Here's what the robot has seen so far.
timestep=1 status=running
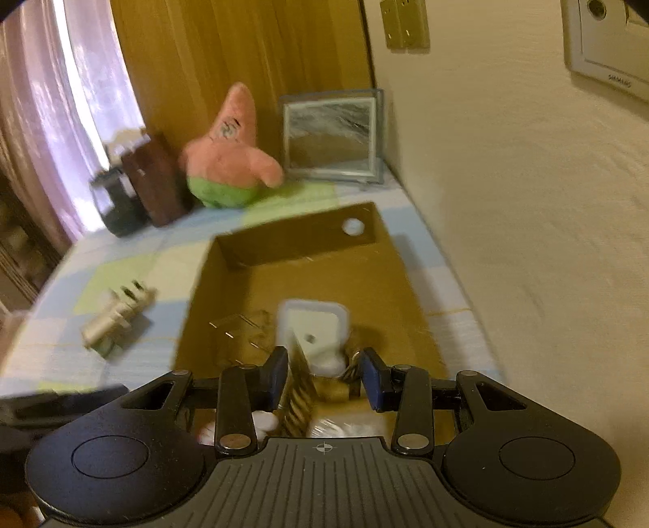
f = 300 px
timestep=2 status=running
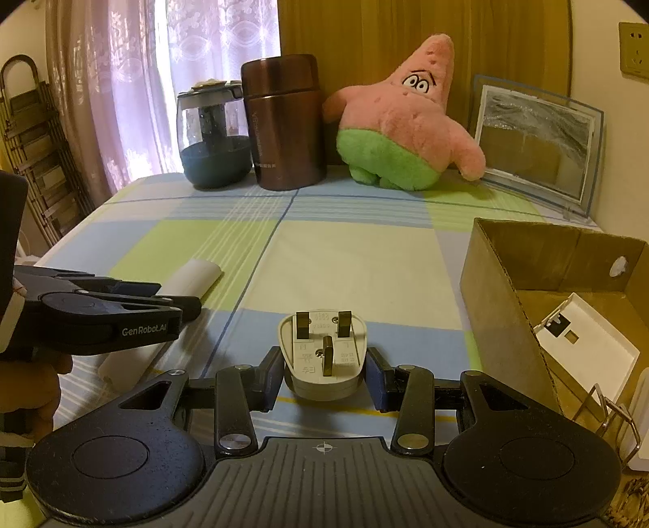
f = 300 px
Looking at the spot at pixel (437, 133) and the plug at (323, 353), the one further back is the spot at pixel (437, 133).
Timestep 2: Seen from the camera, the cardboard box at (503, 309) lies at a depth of 14.1 cm.
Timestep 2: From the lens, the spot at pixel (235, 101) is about 39.0 cm away.
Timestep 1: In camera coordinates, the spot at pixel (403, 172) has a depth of 50.1 cm.
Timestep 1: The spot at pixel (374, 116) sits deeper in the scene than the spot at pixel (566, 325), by 32.1 cm.
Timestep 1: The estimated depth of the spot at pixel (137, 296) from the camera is 39.8 cm.
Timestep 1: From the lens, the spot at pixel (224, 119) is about 51.2 cm away.
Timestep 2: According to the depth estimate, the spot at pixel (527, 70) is 32.4 cm from the camera.
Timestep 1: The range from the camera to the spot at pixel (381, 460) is 5.2 cm.
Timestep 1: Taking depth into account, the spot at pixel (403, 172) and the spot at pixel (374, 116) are 11.3 cm apart.
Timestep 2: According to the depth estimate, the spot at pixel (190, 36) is 97.2 cm from the camera.
